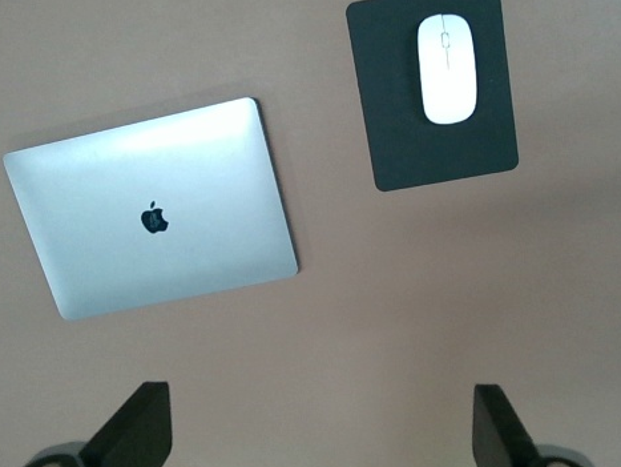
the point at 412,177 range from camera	584 millimeters.
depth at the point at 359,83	563 millimeters.
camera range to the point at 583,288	597 millimeters.
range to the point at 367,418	673 millimeters.
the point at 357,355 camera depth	651 millimeters.
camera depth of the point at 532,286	603 millimeters.
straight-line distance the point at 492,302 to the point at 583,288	110 millimeters.
